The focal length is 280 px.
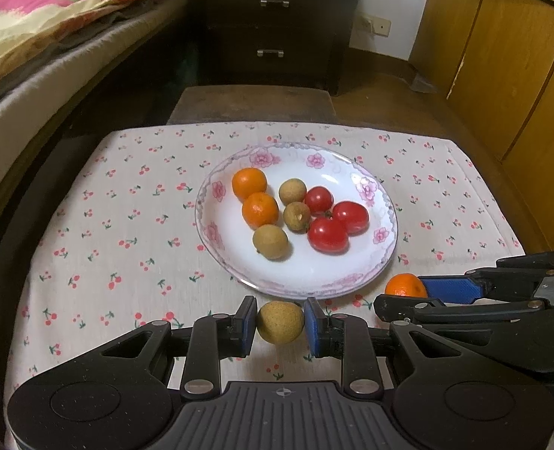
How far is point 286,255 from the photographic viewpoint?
0.816ft

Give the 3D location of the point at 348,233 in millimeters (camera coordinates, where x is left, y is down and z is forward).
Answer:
(-70, 7, 267)

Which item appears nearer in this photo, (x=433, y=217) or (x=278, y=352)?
(x=278, y=352)

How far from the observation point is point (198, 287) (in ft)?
0.745

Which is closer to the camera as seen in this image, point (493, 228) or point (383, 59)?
point (493, 228)

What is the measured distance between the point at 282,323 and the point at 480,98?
105.6 centimetres

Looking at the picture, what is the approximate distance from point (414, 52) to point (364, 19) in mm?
304

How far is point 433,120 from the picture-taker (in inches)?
40.04

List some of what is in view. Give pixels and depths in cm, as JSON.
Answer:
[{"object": "dark drawer chest", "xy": [270, 35], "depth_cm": 81.4}, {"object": "brown longan", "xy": [280, 322], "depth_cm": 14.0}, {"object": "white floral plate", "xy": [359, 270], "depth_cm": 22.7}, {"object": "cherry-print cloth", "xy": [115, 218], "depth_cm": 26.4}]

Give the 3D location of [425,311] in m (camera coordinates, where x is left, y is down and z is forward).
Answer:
(-0.076, 0.044, 0.125)

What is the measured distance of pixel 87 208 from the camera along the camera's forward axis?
0.268 metres

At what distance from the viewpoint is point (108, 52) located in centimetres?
33.7

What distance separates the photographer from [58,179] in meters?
0.267

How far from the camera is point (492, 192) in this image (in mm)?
719

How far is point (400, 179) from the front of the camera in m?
0.336

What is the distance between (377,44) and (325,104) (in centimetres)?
106.1

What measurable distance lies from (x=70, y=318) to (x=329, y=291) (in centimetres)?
22.6

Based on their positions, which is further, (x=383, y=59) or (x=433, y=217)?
(x=383, y=59)
